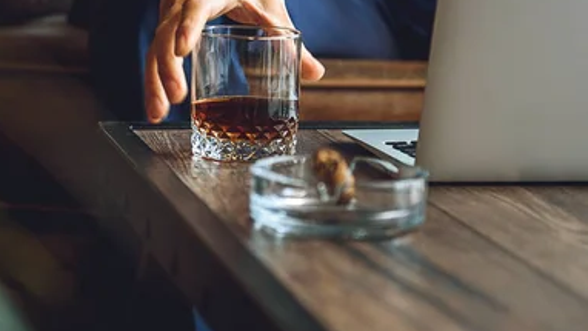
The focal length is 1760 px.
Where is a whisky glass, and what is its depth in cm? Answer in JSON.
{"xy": [245, 93], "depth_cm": 131.5}
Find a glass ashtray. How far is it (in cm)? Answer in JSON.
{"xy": [333, 210], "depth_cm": 112.2}
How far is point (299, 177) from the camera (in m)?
1.159
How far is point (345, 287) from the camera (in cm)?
104.6
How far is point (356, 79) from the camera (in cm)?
181.9
